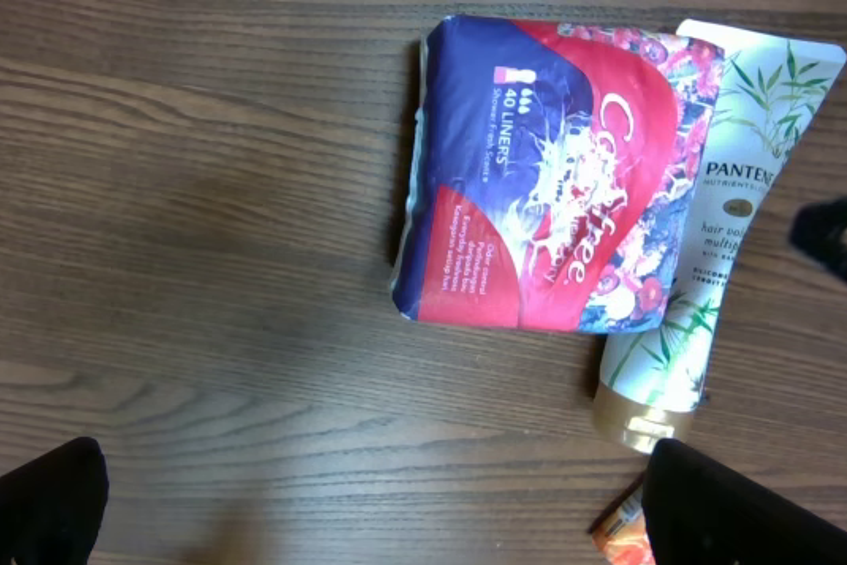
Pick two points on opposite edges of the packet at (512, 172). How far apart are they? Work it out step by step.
Actual size ~ 12.0 cm
Opposite edges: (414, 160), (690, 195)
Apparent size = sqrt((690 - 414)**2 + (195 - 160)**2) = 278 px
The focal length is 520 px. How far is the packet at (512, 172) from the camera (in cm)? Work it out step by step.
Distance from the camera = focal length * actual size / apparent size = 520 * 12.0 / 278 = 22.4 cm
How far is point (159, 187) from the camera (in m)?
0.268
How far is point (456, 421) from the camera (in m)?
0.310
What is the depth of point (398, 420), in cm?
30.8
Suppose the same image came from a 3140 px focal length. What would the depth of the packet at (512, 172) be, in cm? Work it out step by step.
Distance from the camera = focal length * actual size / apparent size = 3140 * 12.0 / 278 = 135.5 cm
